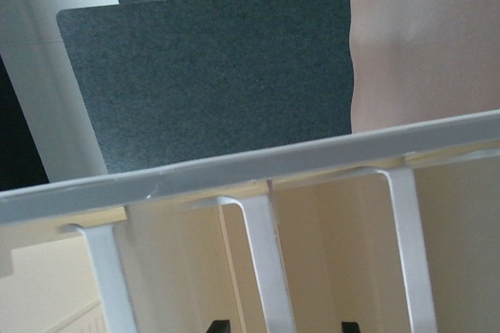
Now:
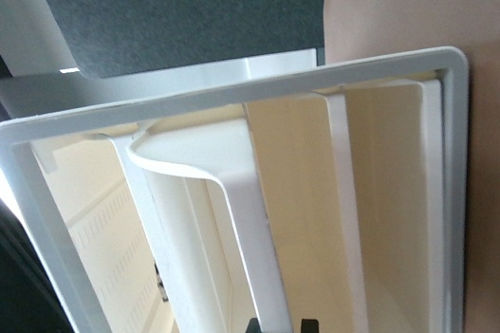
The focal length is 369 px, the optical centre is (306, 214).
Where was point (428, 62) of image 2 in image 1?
out of view
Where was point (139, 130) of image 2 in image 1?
[127, 217]
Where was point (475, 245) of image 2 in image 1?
out of view
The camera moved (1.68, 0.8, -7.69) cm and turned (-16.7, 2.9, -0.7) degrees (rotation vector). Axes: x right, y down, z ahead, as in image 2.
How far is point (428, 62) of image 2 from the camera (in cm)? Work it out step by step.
Same point in image 1: out of view, so can't triangulate
Estimated depth ≈ 22.8 cm
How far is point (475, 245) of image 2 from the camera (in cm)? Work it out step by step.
Same point in image 1: out of view, so can't triangulate
Estimated depth ≈ 26.8 cm
